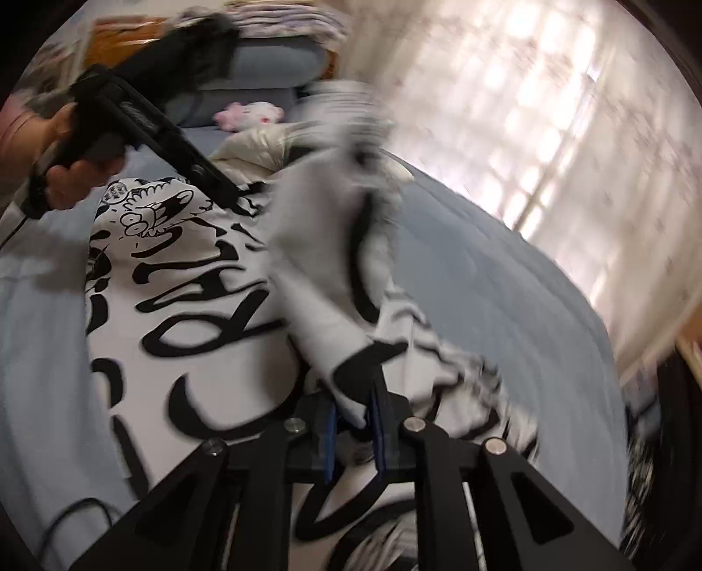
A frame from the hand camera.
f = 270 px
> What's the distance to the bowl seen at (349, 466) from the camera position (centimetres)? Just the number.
not in view
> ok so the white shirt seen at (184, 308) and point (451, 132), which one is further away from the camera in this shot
point (451, 132)
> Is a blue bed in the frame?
yes
